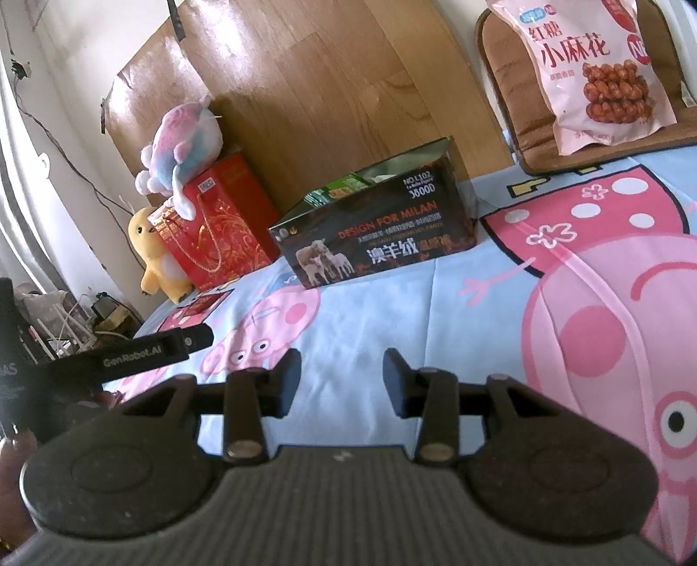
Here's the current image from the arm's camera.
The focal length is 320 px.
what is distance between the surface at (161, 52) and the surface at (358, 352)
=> 66 cm
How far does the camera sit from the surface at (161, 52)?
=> 45 cm
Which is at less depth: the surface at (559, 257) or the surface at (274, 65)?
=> the surface at (559, 257)
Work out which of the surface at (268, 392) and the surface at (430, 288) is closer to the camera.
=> the surface at (268, 392)
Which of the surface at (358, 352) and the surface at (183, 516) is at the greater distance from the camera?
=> the surface at (358, 352)
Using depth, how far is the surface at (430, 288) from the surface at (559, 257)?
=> 11 cm
